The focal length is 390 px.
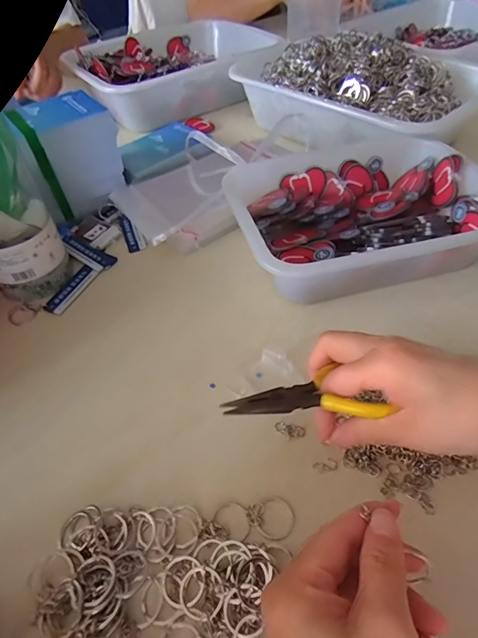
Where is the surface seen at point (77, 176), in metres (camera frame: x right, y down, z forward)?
(-0.183, -0.161, 0.446)

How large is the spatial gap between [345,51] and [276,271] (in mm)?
420

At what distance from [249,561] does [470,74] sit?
25.79 inches

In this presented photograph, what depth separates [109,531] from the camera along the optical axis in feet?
0.803

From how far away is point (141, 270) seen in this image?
0.415 meters

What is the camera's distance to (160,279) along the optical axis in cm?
40.5

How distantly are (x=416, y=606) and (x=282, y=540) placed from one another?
3.17 inches

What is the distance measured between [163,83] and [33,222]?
34.8cm

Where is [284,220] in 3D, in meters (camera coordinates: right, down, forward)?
(0.048, -0.103, 0.412)

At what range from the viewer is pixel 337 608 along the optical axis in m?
0.160

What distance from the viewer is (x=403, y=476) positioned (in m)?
0.261

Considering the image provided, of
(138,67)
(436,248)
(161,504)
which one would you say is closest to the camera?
(161,504)

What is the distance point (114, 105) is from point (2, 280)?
37.0 cm

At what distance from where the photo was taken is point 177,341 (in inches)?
13.83

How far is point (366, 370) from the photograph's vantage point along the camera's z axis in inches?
8.70

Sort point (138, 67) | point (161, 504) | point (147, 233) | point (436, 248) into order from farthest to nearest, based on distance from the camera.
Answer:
point (138, 67)
point (147, 233)
point (436, 248)
point (161, 504)

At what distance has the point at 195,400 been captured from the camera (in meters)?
0.308

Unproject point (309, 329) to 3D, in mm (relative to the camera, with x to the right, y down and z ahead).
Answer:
(61, 9, 340)

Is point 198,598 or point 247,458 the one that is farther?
point 247,458

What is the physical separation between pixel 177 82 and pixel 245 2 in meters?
0.535

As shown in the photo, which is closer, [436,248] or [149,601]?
[149,601]

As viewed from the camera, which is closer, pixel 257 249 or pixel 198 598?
pixel 198 598

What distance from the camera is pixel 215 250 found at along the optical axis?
425mm
